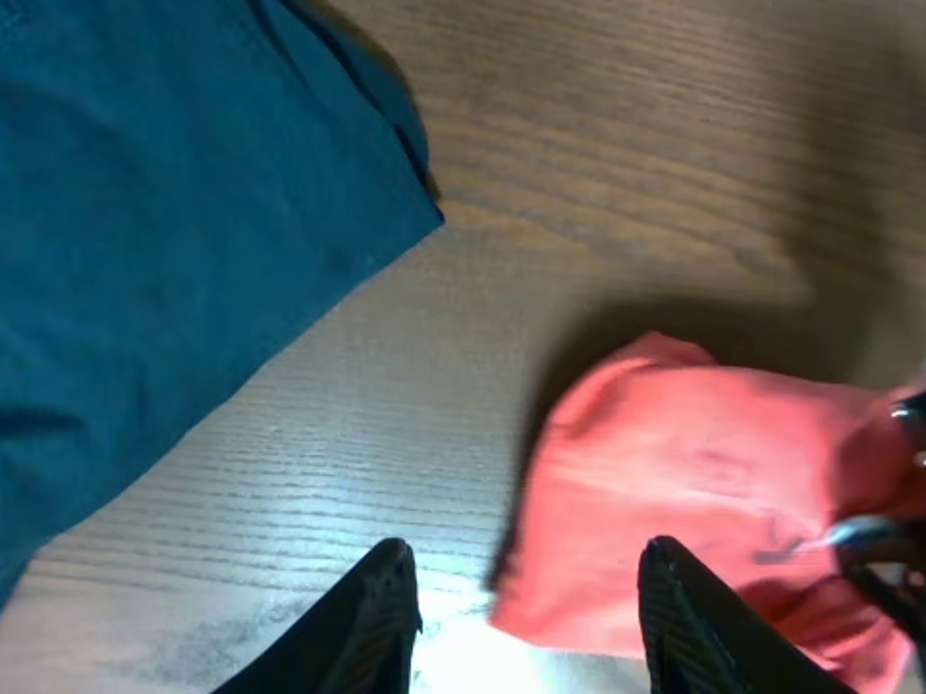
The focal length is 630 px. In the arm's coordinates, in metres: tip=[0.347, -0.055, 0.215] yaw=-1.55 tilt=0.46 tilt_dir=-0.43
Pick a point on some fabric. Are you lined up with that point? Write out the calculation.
Fabric: at (166, 147)
Going straight down, the gripper lands at: (432, 392)
Offset right in the picture ≈ -0.097 m
Offset up in the picture ≈ 0.096 m
Picture right, in the arm's axes = (cos(yaw), sin(yaw)) = (cos(-1.55), sin(-1.55)) = (0.021, -1.000)
Picture up, in the arm's axes = (-sin(yaw), cos(yaw)) = (1.000, 0.021)
Move = offset right × picture right + offset up × picture up = -0.097 × (0.021, -1.000) + 0.096 × (1.000, 0.021) = (0.094, 0.099) m
Target = tip + move = (0.347, -0.055) + (0.094, 0.099) = (0.441, 0.044) m
Length of the move = √(0.094² + 0.099²) = 0.137 m
Lined up (within 0.02 m)? 0.137 ≥ 0.02, so no
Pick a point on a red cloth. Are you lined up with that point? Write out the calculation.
Red cloth: at (710, 453)
Going straight down, the gripper lands at: (432, 392)
Offset right in the picture ≈ 0.120 m
Offset up in the picture ≈ -0.021 m
Picture right, in the arm's axes = (cos(yaw), sin(yaw)) = (cos(-1.55), sin(-1.55)) = (0.021, -1.000)
Picture up, in the arm's axes = (-sin(yaw), cos(yaw)) = (1.000, 0.021)
Move = offset right × picture right + offset up × picture up = 0.120 × (0.021, -1.000) + (-0.021) × (1.000, 0.021) = (-0.018, -0.120) m
Target = tip + move = (0.347, -0.055) + (-0.018, -0.120) = (0.329, -0.175) m
Length of the move = √((-0.018)² + (-0.120)²) = 0.121 m
Lined up (within 0.02 m)? 0.121 ≥ 0.02, so no
